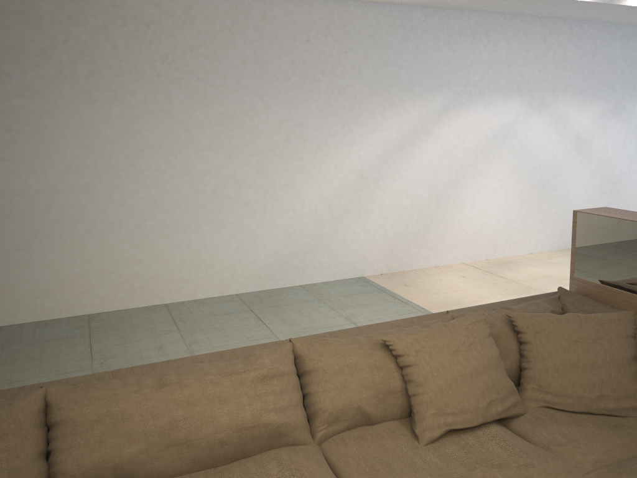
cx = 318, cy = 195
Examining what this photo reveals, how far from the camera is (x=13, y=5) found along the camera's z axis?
3816mm

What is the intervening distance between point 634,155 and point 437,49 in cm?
303

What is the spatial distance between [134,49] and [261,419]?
3270 millimetres

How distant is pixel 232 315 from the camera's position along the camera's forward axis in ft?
13.7

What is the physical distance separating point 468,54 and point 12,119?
4.02 m

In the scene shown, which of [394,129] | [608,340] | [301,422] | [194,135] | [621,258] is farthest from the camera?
[394,129]

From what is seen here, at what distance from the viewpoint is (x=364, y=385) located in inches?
74.5

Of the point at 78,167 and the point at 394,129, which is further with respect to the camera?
the point at 394,129

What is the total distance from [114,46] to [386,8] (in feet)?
7.81

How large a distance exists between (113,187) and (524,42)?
423 cm

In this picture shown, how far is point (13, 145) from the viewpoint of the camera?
12.8 feet

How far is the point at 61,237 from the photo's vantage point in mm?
4111

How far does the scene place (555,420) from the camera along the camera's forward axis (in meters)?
1.92

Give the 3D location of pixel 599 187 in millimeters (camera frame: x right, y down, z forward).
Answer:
(3226, -99, 6317)

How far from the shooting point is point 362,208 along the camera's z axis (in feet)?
16.8

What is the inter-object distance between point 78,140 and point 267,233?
1.68 metres

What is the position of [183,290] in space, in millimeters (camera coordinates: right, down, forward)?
(-1113, 783, 4523)

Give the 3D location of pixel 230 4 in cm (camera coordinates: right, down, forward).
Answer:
(-71, -154, 441)

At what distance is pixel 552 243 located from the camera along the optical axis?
6.12 metres

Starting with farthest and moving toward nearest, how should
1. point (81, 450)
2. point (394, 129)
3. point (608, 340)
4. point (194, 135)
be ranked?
point (394, 129) → point (194, 135) → point (608, 340) → point (81, 450)

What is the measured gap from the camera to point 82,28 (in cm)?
400

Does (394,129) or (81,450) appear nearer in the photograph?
(81,450)

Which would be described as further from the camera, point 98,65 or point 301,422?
point 98,65
